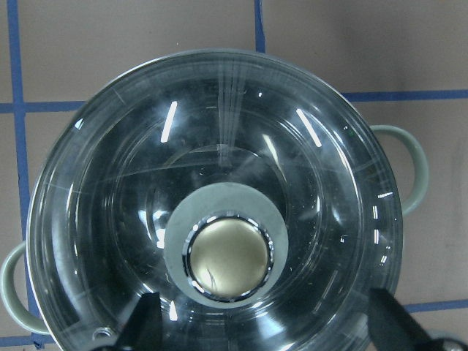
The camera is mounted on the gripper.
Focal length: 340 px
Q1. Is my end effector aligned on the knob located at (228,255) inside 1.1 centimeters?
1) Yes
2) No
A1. 2

